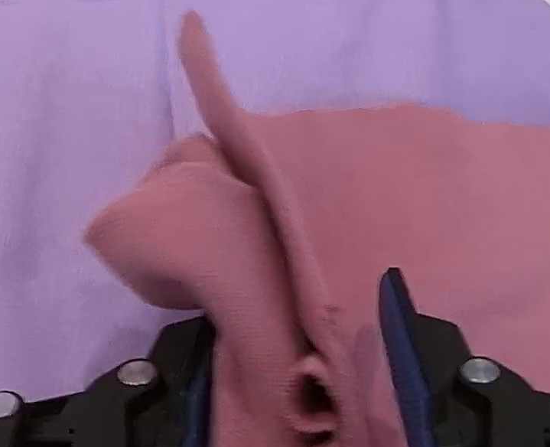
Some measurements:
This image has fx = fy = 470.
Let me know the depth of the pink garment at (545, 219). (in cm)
Estimated at 17.6 cm.
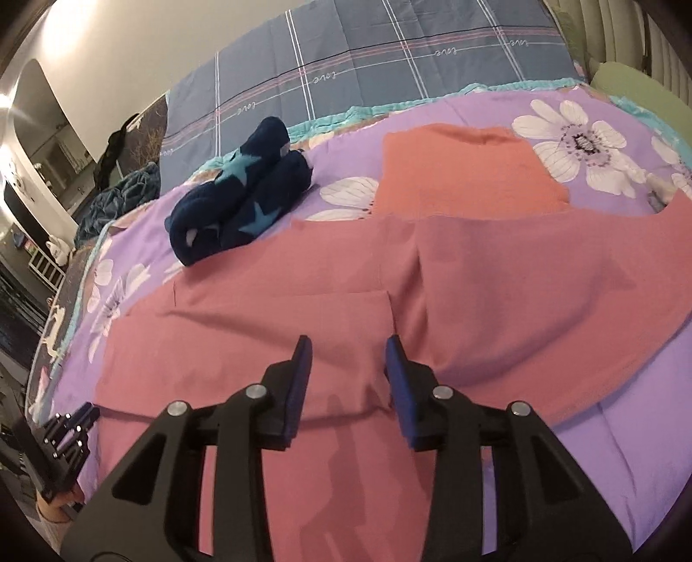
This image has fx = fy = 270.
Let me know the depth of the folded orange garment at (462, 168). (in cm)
Estimated at 23.3 cm.
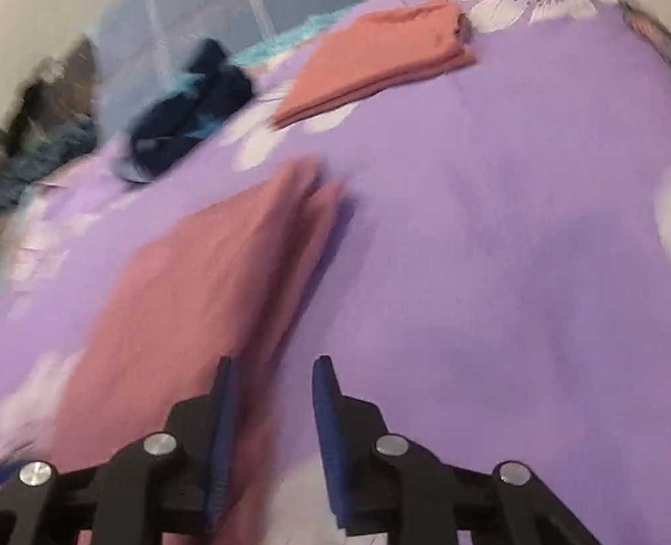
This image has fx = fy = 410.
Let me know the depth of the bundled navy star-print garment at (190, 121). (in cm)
Estimated at 47.6 cm.
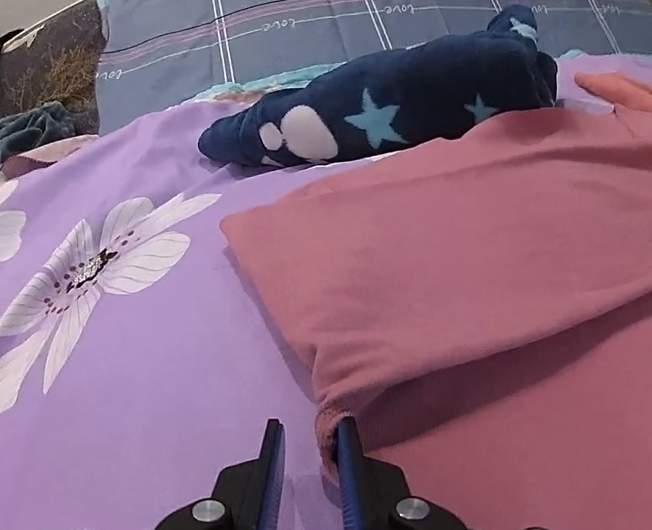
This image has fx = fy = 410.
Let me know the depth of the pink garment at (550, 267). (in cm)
Estimated at 16.8 cm.
